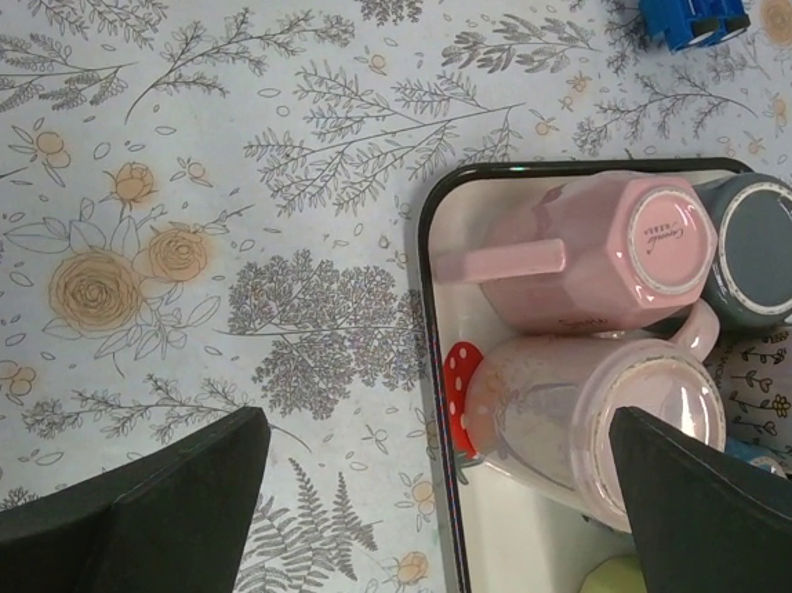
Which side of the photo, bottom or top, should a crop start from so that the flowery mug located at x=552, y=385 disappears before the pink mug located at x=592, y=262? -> Bottom.
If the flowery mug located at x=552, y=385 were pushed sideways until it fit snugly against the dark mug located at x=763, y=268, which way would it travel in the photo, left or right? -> Right.
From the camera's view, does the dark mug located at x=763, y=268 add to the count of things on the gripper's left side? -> No.
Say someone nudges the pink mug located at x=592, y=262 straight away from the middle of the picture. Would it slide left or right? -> Right.
